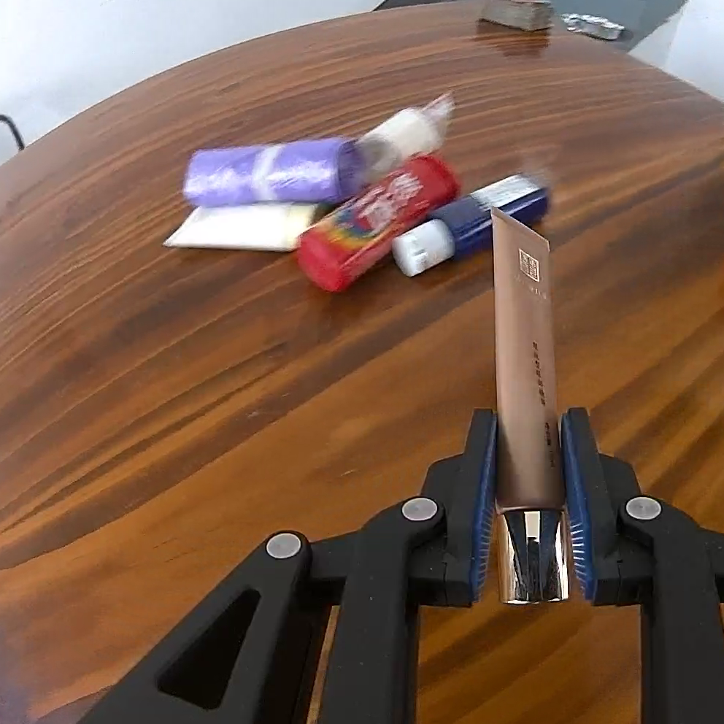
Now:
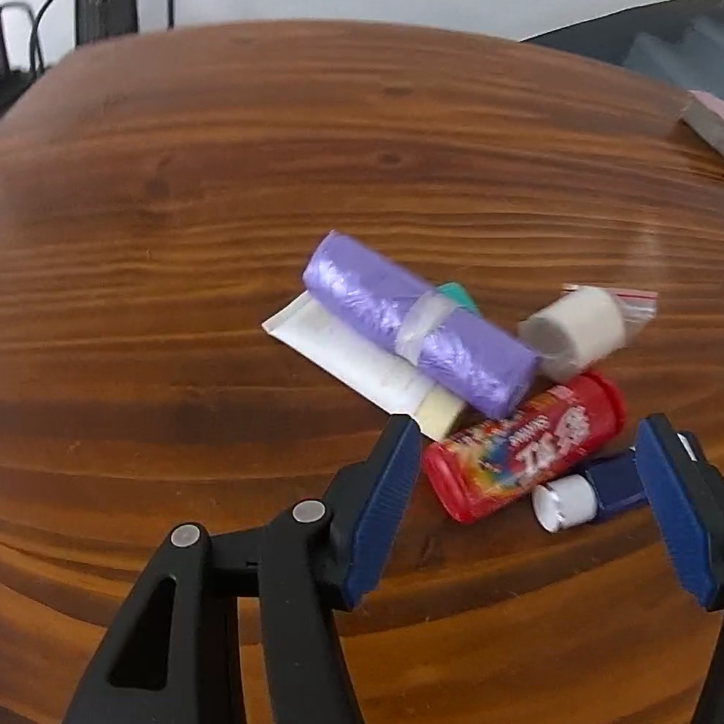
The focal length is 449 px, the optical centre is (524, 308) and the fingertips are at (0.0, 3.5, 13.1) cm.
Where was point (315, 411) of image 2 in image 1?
[223, 274]
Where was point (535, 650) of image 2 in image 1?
[442, 374]
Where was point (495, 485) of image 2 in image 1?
[350, 238]
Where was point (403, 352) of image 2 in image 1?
[259, 195]
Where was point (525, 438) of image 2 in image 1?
[365, 201]
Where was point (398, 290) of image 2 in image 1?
[244, 156]
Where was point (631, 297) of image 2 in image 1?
[436, 105]
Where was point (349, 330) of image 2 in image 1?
[223, 209]
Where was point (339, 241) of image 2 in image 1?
[200, 156]
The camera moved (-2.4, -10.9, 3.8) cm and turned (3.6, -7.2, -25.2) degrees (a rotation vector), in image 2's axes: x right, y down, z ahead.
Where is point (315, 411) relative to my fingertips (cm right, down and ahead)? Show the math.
Match in image 1: (223, 274)
Lens distortion: too large to triangulate
Depth ~ 17.6 cm
Right of the camera ~ -9.1 cm
Down from the camera ~ 4.4 cm
From the fingertips = (right, down, depth) - fingertips = (-9.1, 4.4, 17.6) - (0.0, 3.5, 13.1) = (-9.1, 0.9, 4.5) cm
Would the fingertips close on that exact spot? no
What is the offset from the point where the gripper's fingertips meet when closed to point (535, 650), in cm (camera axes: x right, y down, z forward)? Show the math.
Match in image 1: (442, 374)
Lens distortion: too large to triangulate
Depth ~ 14.1 cm
Right of the camera ~ 0.4 cm
Down from the camera ~ 13.6 cm
From the fingertips = (right, down, depth) - fingertips = (0.4, 13.6, 14.1) - (0.0, 3.5, 13.1) = (0.4, 10.1, 1.0) cm
Would the fingertips close on that exact spot? no
